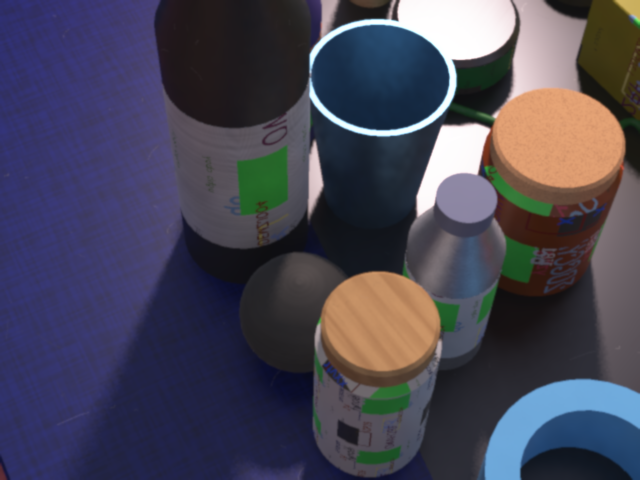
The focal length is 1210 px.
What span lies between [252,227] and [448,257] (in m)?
0.122

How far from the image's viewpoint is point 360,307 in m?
0.570

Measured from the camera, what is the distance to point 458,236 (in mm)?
592

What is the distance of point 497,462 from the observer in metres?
0.609

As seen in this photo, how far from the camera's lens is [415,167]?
689 millimetres

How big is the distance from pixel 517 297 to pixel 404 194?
91mm

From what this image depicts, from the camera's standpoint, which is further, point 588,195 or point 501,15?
point 501,15

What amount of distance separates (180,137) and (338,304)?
126mm

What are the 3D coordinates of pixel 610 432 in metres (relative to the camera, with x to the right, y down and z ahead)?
(0.154, 0.102, 0.641)

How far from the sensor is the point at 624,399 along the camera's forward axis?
62.9 cm

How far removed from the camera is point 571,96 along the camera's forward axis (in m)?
0.660

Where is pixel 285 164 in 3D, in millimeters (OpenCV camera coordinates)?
(-18, -40, 635)

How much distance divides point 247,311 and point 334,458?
0.300 ft

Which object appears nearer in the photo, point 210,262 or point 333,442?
point 333,442

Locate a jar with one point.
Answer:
[551, 185]

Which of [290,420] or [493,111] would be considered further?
[493,111]

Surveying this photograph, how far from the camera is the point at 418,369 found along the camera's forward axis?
1.835 feet

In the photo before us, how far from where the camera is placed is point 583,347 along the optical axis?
70.0 centimetres
